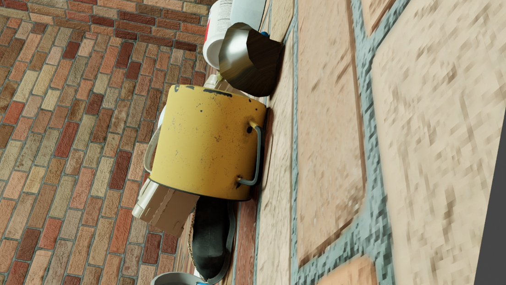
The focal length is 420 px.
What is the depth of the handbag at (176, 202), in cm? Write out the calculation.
Endpoints: (218, 74), (147, 222)
Physical size ≈ 21.5 cm
Size in the image = sqrt((218 - 147)^2 + (222 - 74)^2) = 164 px
Distance = focal length * physical size / size in the image = 420 * 21.5 / 164 = 55.1 cm
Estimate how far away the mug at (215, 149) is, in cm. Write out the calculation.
Endpoints: (221, 91), (199, 195)
Physical size ≈ 10.1 cm
Size in the image = sqrt((221 - 199)^2 + (195 - 91)^2) = 106 px
Distance = focal length * physical size / size in the image = 420 * 10.1 / 106 = 40.0 cm
